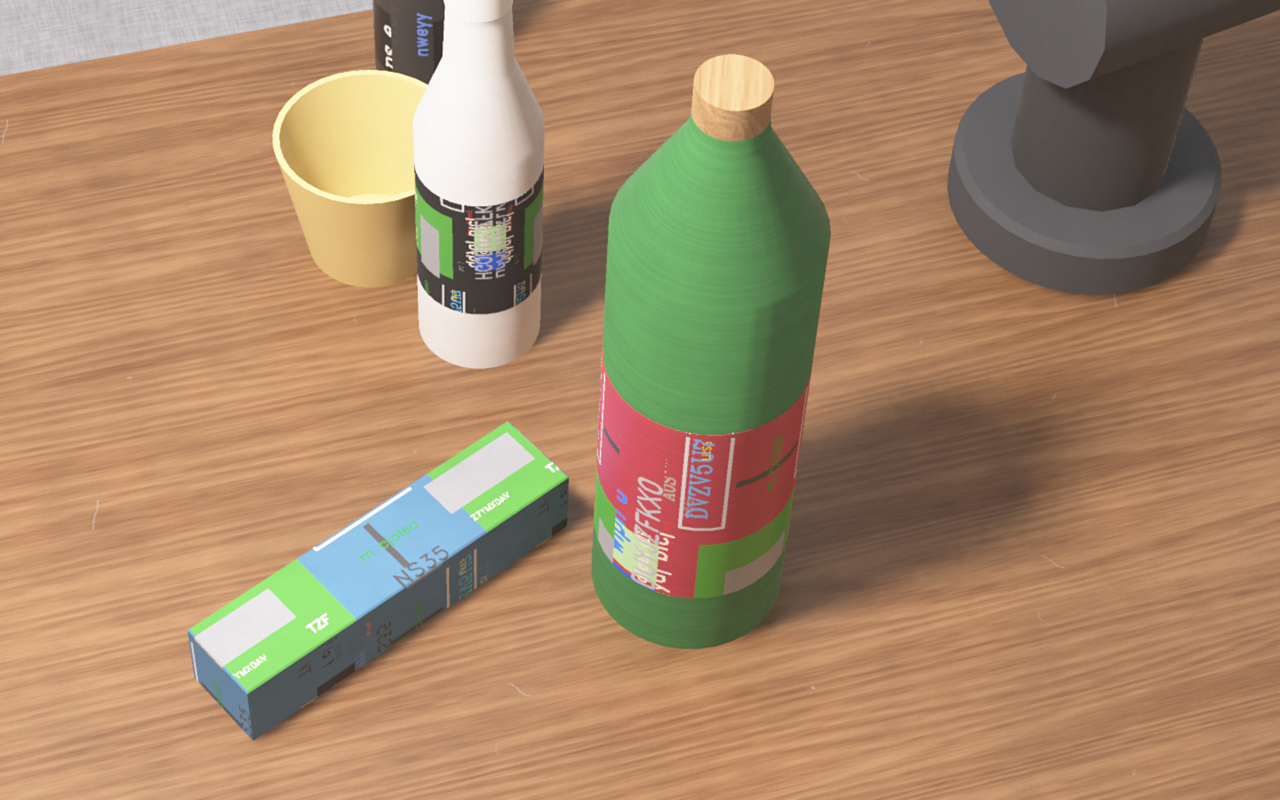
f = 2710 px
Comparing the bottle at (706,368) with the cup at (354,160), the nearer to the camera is the bottle.
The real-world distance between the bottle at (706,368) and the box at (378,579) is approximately 21cm.
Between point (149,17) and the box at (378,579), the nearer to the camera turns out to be the box at (378,579).
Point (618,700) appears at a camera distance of 121cm.
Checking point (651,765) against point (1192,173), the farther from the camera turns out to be point (1192,173).
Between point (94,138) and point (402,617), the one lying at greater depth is point (94,138).
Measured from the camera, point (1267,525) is 128cm away.
